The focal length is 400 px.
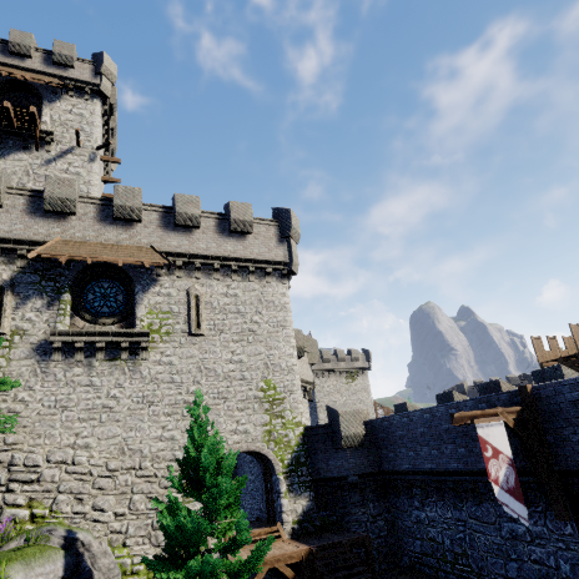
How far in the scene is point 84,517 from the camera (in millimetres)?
14751

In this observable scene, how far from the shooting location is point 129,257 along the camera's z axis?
1930cm

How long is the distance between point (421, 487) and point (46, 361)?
684 inches

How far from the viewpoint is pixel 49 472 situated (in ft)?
49.1

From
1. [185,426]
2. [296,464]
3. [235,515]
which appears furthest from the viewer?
[296,464]

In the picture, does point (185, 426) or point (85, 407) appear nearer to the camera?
point (85, 407)

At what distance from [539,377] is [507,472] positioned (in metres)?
7.68

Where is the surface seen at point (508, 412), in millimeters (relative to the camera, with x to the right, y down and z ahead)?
(6806, 3869, 12206)

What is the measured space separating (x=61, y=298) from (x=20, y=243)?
3.14 metres

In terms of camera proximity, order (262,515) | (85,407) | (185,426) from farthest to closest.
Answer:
(262,515), (185,426), (85,407)

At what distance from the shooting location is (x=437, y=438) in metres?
16.2

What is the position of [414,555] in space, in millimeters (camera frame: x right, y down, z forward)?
(5792, 12368, 17520)

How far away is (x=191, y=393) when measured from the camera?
741 inches

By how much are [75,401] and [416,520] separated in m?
16.2

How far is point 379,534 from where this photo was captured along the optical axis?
1869 centimetres

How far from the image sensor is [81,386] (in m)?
17.2

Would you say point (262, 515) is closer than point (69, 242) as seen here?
No

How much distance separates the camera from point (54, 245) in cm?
1849

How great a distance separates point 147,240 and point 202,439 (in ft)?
41.4

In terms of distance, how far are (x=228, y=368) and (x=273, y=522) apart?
7.79 metres

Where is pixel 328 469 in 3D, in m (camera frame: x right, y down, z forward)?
(1.96, 9.11, 19.34)

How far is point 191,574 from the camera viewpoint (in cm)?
864

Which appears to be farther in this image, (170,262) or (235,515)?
(170,262)
